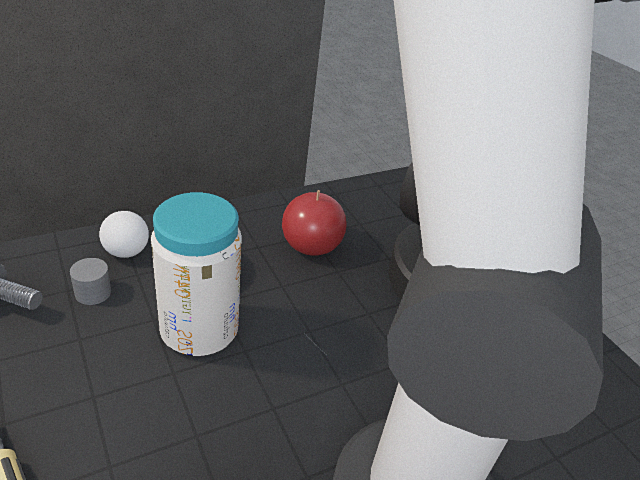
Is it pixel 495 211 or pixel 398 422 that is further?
pixel 398 422

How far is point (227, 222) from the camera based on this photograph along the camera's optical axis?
399 millimetres

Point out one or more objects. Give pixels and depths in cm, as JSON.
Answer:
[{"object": "jar", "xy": [197, 272], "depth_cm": 39.4}]

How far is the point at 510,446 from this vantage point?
0.425 metres

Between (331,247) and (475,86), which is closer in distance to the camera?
(475,86)

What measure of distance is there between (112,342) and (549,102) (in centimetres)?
38.8

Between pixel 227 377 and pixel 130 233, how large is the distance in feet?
0.530

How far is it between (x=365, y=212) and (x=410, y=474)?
0.366 metres

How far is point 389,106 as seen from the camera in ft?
8.217

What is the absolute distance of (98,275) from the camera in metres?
0.476

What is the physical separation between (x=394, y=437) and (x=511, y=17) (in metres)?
0.221

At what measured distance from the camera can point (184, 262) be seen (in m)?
0.390

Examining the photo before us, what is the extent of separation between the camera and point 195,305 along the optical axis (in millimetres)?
414

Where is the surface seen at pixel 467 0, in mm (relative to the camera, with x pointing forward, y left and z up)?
(160, -41, 67)

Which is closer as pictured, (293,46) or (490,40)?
(490,40)

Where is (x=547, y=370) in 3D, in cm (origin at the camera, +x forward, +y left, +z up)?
(20.8, -8.2, -4.7)

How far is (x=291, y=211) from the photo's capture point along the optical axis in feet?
1.770

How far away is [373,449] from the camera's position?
371 millimetres
